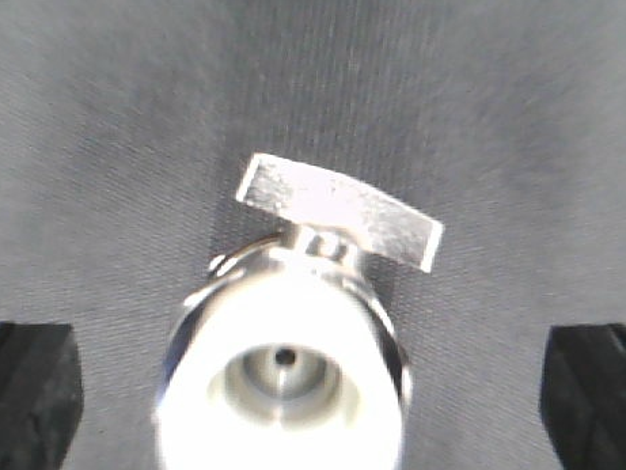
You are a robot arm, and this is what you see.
What depth would a depth sensor at the camera report for the spot at (x=413, y=431) (mm)? Number only. Answer: 225
Is the spot at (x=318, y=247) at a shallower depth than the spot at (x=515, y=304)? Answer: yes
Work out how far the valve at pixel (x=285, y=389) is from the camera's viewpoint. In mm, please. Number only. Answer: 150
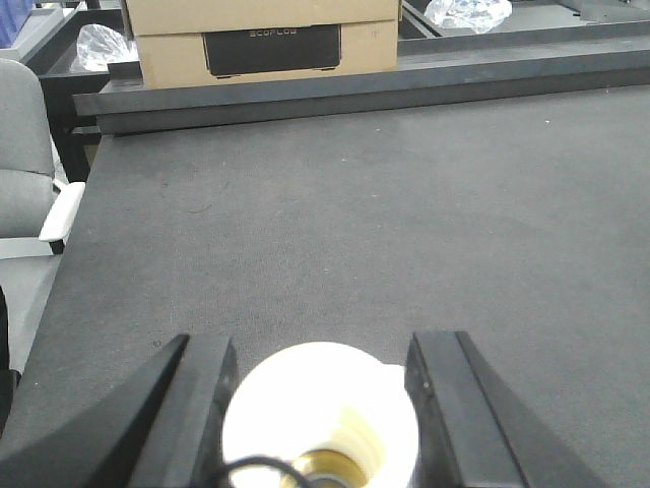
What depth would a depth sensor at the camera report for the grey chair at pixel (x=25, y=153) (mm)? Number only. Answer: 1096
Is the spot at (x=423, y=49) at a shallower depth than the spot at (x=583, y=184)? Answer: no
Work out how far the spot at (x=67, y=63) is from the camera's viewpoint. In mm, please. Number only. Answer: 1532
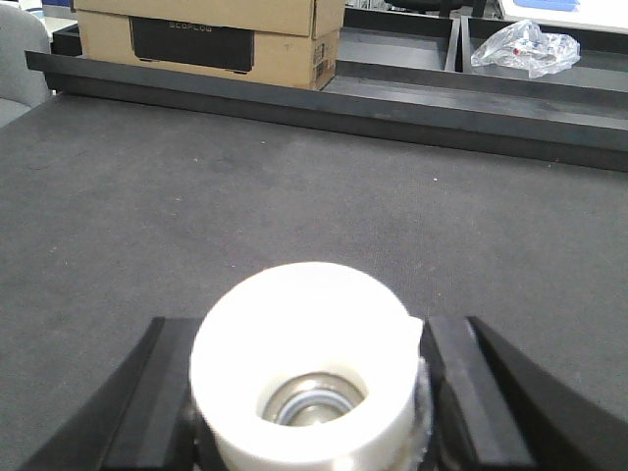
What depth would a depth sensor at the camera report for the spot at (x=444, y=287) (mm)? Number only. Answer: 620
Is the spot at (x=533, y=379) at a shallower depth than the spot at (x=595, y=67)? Answer: yes
Work out how far the spot at (x=38, y=126) is from the camera's viewpoint. In mm, please. Number only. Answer: 920
